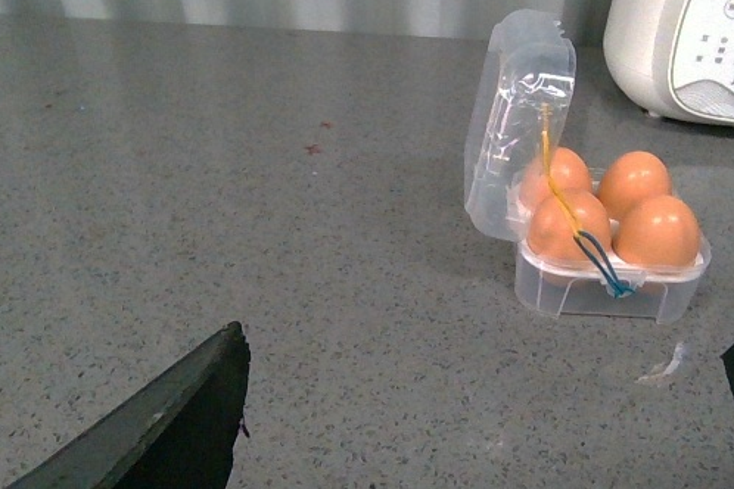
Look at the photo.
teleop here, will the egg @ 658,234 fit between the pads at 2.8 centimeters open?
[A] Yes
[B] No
[B]
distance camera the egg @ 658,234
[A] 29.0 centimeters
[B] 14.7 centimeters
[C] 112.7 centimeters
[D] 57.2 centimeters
[A]
